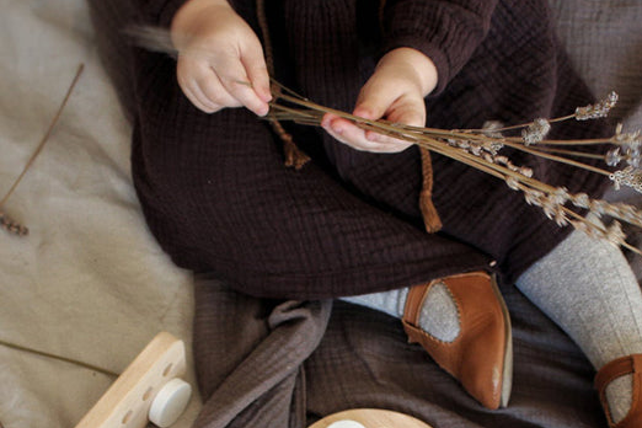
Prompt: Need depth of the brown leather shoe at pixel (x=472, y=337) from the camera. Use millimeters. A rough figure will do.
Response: 1016 millimetres

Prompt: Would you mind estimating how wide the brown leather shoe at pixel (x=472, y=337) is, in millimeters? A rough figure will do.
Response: 69 millimetres

